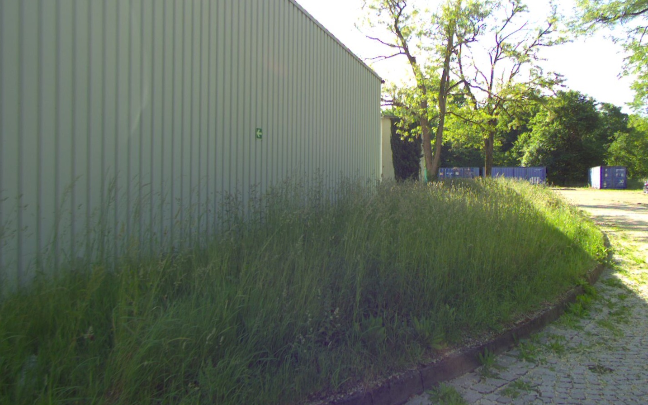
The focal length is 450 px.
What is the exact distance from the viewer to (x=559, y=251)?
23.3 feet

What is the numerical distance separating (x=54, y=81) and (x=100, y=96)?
1.84 feet

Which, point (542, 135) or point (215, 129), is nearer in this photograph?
point (215, 129)

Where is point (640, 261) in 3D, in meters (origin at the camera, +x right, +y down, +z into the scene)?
(5.93, 1.07, 8.32)

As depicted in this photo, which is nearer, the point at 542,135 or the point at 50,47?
the point at 50,47

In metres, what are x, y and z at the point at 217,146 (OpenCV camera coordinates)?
(-1.70, -0.86, 7.18)

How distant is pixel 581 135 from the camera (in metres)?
64.7

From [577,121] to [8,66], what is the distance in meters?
70.3

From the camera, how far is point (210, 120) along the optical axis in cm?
699

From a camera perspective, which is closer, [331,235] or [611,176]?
[331,235]

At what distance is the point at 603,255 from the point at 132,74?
8402 mm

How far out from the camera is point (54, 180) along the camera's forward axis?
4.77m

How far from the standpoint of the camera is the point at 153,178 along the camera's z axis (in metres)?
6.07

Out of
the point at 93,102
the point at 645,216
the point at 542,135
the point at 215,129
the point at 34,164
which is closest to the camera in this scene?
the point at 34,164

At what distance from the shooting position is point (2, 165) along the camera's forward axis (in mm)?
4421

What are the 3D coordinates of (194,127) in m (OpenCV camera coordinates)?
(-1.92, -1.08, 6.70)

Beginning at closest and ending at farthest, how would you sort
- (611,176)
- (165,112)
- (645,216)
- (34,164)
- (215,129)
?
(34,164)
(165,112)
(215,129)
(645,216)
(611,176)

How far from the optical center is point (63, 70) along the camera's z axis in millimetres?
4871

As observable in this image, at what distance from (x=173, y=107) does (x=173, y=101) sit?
82mm

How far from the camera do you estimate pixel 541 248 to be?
7.01 metres

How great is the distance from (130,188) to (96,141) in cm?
72

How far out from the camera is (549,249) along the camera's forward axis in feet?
22.2

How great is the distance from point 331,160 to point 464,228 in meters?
5.86
